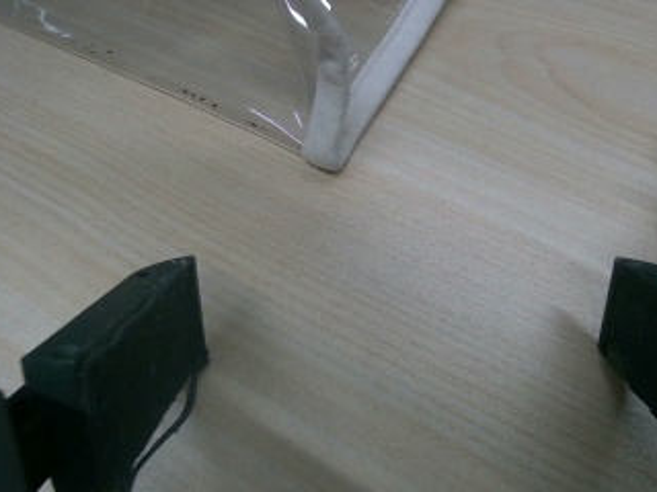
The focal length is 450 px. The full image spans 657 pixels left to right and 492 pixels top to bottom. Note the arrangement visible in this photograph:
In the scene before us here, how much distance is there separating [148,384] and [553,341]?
8.2 cm

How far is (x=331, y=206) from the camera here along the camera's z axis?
117 millimetres

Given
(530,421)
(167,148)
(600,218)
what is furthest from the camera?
(167,148)

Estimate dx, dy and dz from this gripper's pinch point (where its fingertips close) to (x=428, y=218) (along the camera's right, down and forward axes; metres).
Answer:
(0.009, -0.014, 0.002)

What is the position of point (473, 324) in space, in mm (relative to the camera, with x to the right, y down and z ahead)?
(33, 18, 100)

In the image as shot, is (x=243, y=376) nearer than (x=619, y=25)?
Yes

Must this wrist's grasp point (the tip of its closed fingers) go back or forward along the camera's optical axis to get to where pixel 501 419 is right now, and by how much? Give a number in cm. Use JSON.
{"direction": "back", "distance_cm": 2.1}

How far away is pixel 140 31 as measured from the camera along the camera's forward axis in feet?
0.508

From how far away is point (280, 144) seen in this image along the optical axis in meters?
0.128

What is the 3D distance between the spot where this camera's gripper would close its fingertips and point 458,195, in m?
0.027

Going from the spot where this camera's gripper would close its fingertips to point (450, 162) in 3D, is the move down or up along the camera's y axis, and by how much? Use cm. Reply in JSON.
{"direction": "up", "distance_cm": 2.9}

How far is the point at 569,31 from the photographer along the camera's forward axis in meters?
0.142

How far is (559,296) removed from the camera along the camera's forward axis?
101mm

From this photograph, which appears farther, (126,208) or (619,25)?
(619,25)

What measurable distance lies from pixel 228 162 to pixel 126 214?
0.098ft

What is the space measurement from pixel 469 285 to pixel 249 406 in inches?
2.22

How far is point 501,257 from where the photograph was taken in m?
0.107

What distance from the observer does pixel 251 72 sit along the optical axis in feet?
0.466

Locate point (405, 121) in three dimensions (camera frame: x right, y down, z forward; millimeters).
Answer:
(23, -36, 129)

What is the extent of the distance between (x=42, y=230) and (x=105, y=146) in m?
0.029

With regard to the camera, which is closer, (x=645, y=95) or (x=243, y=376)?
(x=243, y=376)

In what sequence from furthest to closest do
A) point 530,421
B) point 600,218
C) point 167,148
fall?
point 167,148 > point 600,218 > point 530,421

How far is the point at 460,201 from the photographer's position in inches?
4.52

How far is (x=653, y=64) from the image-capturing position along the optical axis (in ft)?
0.437

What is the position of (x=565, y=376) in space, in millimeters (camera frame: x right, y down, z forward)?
(51, 28, 93)

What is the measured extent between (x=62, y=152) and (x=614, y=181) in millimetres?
154

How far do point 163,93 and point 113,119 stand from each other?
1.6 cm
